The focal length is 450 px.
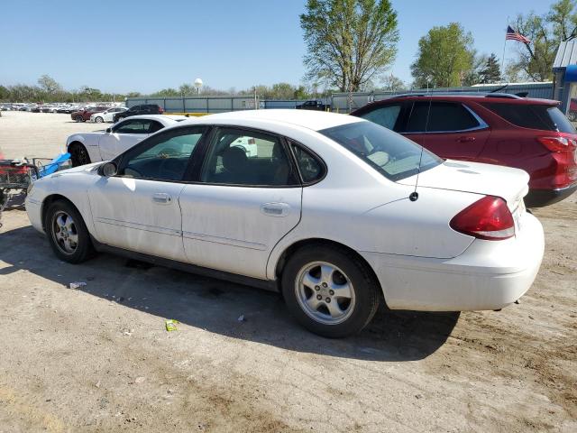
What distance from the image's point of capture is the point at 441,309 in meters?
3.00

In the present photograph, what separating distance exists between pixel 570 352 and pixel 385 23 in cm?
4834

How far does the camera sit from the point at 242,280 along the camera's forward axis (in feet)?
12.1

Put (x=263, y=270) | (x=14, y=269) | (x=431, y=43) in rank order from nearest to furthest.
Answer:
(x=263, y=270) < (x=14, y=269) < (x=431, y=43)

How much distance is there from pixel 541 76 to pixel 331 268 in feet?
213

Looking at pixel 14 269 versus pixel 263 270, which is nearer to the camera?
pixel 263 270

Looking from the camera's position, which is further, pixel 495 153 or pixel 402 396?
pixel 495 153

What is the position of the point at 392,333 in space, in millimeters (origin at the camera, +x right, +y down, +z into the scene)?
(799, 895, 3473)

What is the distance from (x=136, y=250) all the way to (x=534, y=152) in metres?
4.72

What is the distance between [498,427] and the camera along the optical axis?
246 centimetres

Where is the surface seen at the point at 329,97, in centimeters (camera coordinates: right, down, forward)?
(438, -1266, 4838)

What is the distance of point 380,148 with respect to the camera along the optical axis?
356cm

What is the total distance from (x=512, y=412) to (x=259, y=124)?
2.62 m

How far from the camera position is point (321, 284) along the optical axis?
3.27 m

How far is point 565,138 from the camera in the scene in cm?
549

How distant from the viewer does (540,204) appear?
5.51 metres

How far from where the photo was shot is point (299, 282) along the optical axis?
337cm

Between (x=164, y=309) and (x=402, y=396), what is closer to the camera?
(x=402, y=396)

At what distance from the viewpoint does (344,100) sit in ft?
145

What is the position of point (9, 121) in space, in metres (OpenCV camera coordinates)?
(-24.69, -8.41, 40.06)

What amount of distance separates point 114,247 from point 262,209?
1927 mm

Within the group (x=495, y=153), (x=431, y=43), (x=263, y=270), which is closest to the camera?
(x=263, y=270)

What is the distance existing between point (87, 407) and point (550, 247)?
5.12m
